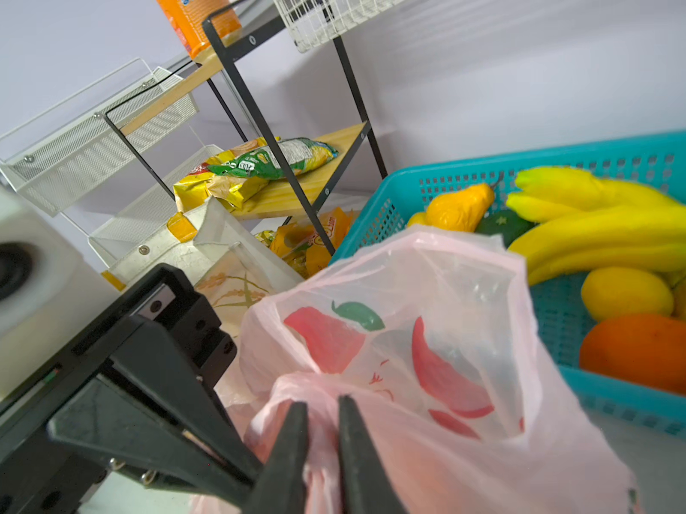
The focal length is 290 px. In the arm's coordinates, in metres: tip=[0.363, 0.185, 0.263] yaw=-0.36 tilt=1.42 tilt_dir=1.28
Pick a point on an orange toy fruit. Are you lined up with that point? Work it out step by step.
Orange toy fruit: at (651, 350)
Where the gripper would land if it went straight down: (316, 413)
Offset right in the image ≈ 0.176 m
Offset up in the image ≈ 0.074 m
Image right, in the arm's axes = (cos(yaw), sin(yaw)) = (cos(-0.36), sin(-0.36)) = (0.936, -0.352)
Image up, in the arm's axes = (-sin(yaw), cos(yaw)) = (0.352, 0.936)
Move = offset right * image right + offset up * image up = 0.176 * (0.936, -0.352) + 0.074 * (0.352, 0.936) = (0.191, 0.007) m
Target = tip + move = (0.363, 0.185) + (0.191, 0.007) = (0.554, 0.192) m
Length of the move = sqrt(0.191^2 + 0.007^2) = 0.191 m
Lined up (within 0.02 m)? 0.191 >= 0.02, so no
